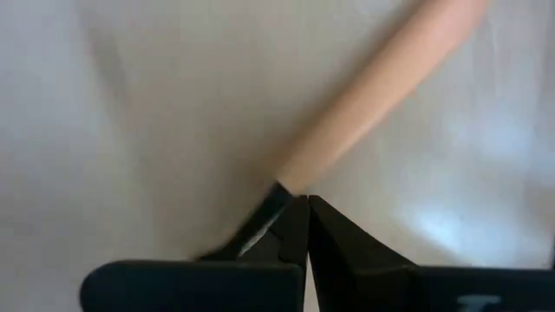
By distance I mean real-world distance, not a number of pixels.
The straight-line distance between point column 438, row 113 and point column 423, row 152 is 19 mm.
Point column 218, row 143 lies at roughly 94 mm from the camera.
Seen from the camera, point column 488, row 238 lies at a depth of 169 mm.
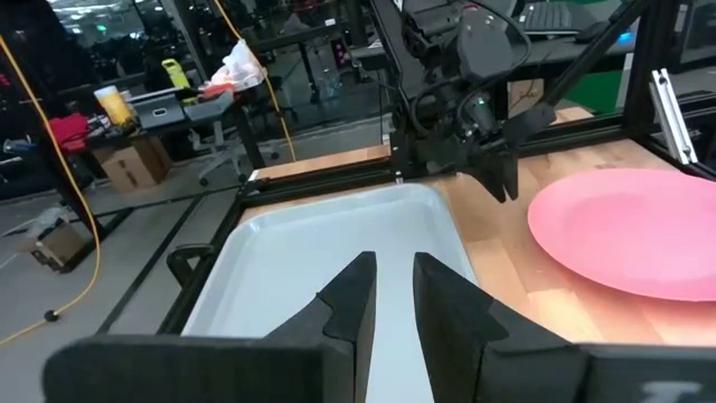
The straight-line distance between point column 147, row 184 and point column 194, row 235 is 1249 mm.
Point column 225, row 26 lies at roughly 2984 mm from the camera.
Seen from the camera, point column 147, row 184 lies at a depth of 3210 mm.
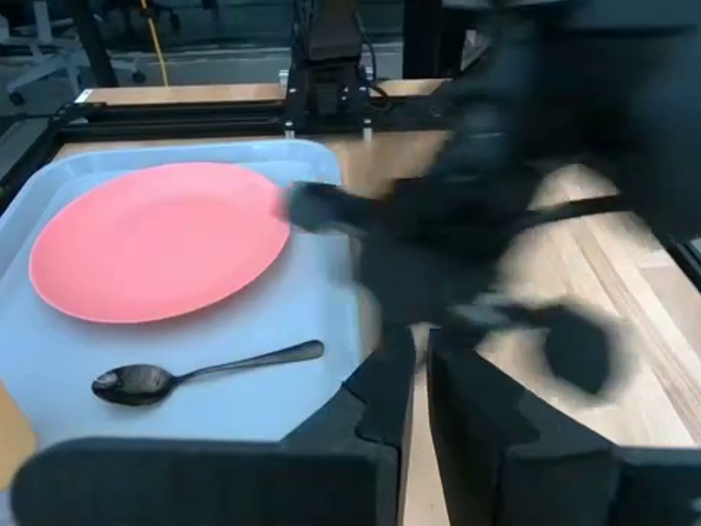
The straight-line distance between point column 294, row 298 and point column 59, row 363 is 199 mm.
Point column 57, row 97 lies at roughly 2686 mm from the camera.
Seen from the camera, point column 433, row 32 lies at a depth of 1002 mm.
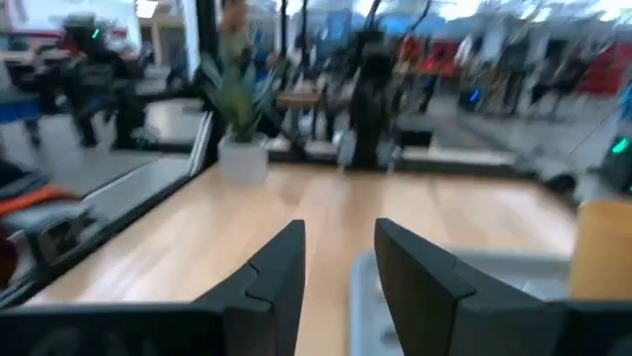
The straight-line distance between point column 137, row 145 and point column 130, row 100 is 114 mm.
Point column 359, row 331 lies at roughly 285 mm from the camera.
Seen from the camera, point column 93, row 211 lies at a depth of 435 mm.
